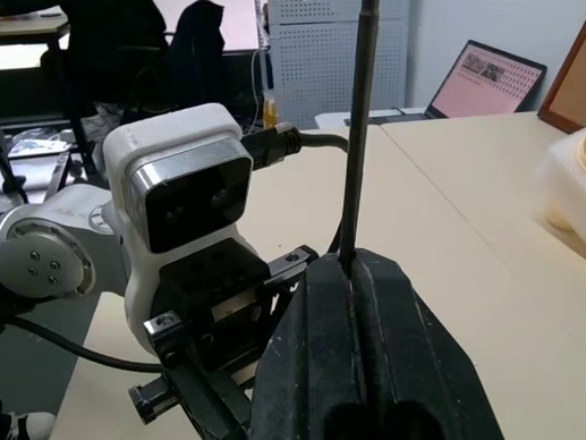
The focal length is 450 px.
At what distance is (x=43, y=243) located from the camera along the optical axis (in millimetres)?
247

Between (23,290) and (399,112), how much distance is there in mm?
1137

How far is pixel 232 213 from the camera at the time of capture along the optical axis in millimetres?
180

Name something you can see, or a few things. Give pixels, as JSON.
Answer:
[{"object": "seated person", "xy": [91, 22]}]

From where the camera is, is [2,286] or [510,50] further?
[510,50]

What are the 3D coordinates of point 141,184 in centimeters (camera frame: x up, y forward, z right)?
(1.1, 14.1, -4.8)

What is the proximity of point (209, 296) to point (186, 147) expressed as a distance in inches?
2.18

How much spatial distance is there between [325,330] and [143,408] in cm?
12.7

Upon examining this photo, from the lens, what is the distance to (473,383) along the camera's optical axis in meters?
0.06

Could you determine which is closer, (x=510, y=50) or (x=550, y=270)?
(x=550, y=270)

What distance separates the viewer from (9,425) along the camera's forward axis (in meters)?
0.94

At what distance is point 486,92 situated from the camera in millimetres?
1053

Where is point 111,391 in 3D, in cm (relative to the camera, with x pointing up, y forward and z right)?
(-11.9, 30.7, -12.5)

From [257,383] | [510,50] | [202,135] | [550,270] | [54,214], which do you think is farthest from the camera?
[510,50]

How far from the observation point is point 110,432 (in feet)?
0.93

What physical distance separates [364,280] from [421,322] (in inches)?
0.59

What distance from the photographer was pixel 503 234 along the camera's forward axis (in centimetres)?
46.6

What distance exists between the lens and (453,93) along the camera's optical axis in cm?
116.9
